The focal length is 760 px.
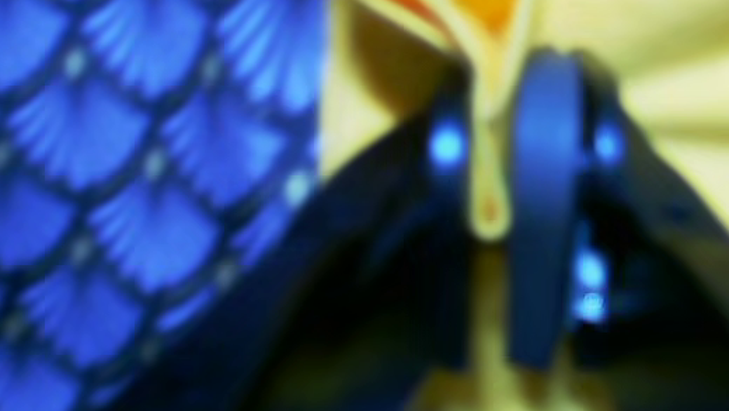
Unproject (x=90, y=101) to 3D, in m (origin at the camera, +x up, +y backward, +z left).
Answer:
(0.021, -0.160, 0.052)

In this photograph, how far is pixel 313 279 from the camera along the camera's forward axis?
0.258 feet

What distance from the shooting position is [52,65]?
164 mm

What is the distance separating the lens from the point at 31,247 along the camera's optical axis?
176mm

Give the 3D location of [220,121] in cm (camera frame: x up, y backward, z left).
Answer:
(1.6, -14.5, 2.5)

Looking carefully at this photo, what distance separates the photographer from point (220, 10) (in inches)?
5.57

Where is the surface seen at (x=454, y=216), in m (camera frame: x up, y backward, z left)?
(-0.001, -0.093, -0.011)

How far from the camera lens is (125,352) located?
166 millimetres

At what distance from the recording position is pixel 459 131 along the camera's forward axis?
9.6 centimetres

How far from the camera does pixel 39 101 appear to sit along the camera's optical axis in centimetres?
16.7

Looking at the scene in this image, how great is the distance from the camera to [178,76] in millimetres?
148

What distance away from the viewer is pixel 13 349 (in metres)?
0.18
